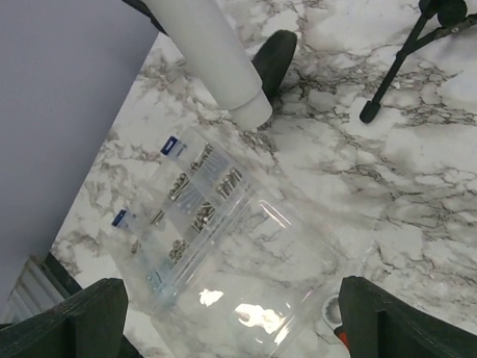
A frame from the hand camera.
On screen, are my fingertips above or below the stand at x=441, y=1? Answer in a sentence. In the image, the fingertips are below the stand at x=441, y=1.
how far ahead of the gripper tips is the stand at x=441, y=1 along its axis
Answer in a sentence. Along the gripper's pointing direction, the stand at x=441, y=1 lies ahead of the fingertips by 274 millimetres.
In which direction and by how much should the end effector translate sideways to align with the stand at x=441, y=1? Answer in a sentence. Seen from the wrist camera, the stand at x=441, y=1 is offset from the fingertips by 165 millimetres right.
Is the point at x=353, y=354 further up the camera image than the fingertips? No.
